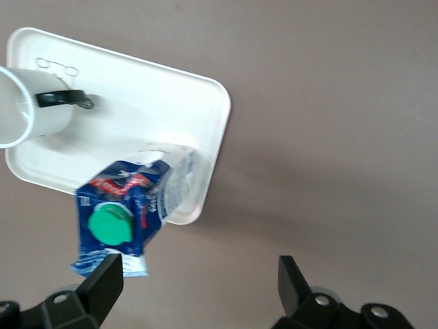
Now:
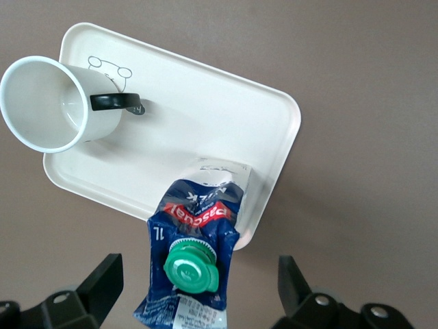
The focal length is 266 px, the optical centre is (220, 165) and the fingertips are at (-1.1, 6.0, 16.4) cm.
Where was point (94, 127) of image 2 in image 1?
[44, 123]
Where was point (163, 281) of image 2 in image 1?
[92, 238]
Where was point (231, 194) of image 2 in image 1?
[155, 168]
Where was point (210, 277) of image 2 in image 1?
[124, 230]
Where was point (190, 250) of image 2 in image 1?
[106, 210]
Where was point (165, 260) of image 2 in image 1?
[88, 220]
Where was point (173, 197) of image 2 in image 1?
[105, 174]
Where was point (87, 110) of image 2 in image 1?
[32, 107]
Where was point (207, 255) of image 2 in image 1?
[121, 213]
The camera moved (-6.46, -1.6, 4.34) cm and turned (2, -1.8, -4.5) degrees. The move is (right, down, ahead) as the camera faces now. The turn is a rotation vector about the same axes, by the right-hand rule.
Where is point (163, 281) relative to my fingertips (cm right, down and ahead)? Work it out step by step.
Same point in image 1: (92, 238)
Lens distortion: small
Corrected for the turn = (92, 238) rotated by (-2, 1.8, 4.5) degrees = (95, 237)
Shift in x = 95 - 163 = -68 px
Pixels from centre = 95 - 220 = -125 px
Depth = (focal length × move right - pixels from centre × move ahead) / shift = (266 × (-6.46) - (-125) × 4.34) / (-68) = (-1718.36 - (-542.5)) / (-68) = -1175.86 / (-68) = 17.3 cm
Right of the camera = (x - centre x) × depth / focal length = (163 - 220) × 17.3 / 266 = -3.7 cm
Down from the camera = (y - centre y) × depth / focal length = (281 - 165) × 17.3 / 266 = 7.5 cm
From the fingertips = (right, down, depth) - fingertips = (-3.7, 7.5, 17.3) - (-1.1, 6.0, 16.4) = (-2.6, 1.5, 0.9) cm
Between the fingers? maybe
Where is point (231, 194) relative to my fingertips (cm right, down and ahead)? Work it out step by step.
Same point in image 1: (155, 168)
Lens distortion: small
Corrected for the turn = (155, 168) rotated by (-2, 1.8, 4.5) degrees = (163, 172)
Shift in x = 163 - 231 = -68 px
Pixels from centre = 163 - 220 = -57 px
Depth = (focal length × move right - pixels from centre × move ahead) / shift = (266 × (-6.46) - (-57) × 4.34) / (-68) = (-1718.36 - (-247.38)) / (-68) = -1470.98 / (-68) = 21.6 cm
Right of the camera = (x - centre x) × depth / focal length = (231 - 220) × 21.6 / 266 = 0.9 cm
Down from the camera = (y - centre y) × depth / focal length = (194 - 165) × 21.6 / 266 = 2.4 cm
From the fingertips = (right, down, depth) - fingertips = (0.9, 2.4, 21.6) - (-1.1, 6.0, 16.4) = (2.0, -3.6, 5.2) cm
Between the fingers? no
